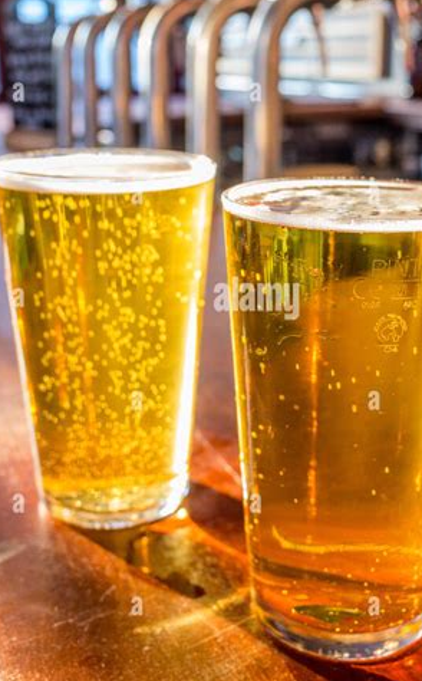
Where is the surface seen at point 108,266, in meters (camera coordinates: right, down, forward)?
(-0.08, -0.06, 0.66)

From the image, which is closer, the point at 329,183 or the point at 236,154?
the point at 329,183

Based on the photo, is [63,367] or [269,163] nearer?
[63,367]

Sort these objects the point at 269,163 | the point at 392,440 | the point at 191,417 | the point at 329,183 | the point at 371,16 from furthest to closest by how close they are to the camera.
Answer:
the point at 371,16
the point at 269,163
the point at 191,417
the point at 329,183
the point at 392,440

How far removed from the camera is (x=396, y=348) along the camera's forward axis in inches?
19.9

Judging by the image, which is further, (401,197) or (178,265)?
(178,265)

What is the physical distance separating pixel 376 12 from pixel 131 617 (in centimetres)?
730

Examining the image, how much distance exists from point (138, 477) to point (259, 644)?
0.66 feet

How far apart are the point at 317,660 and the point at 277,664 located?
3 cm

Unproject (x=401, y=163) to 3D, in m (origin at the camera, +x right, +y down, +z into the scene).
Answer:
(1.21, -1.13, 5.50)

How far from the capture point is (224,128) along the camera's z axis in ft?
15.9

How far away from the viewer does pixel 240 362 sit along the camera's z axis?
58 cm

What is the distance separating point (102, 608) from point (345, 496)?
19 cm

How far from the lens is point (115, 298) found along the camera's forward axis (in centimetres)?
67

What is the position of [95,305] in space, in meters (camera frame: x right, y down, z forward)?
(-0.09, -0.03, 0.68)

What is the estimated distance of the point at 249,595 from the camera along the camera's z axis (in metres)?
0.61

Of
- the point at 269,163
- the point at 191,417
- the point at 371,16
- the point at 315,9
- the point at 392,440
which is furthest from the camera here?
the point at 371,16

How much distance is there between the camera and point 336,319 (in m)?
0.50

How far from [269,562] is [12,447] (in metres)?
0.37

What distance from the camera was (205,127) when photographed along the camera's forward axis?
157 centimetres

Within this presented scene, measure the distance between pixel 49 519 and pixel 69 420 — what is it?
0.08 m

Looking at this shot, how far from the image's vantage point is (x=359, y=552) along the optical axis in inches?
21.1

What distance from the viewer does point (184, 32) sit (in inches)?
173
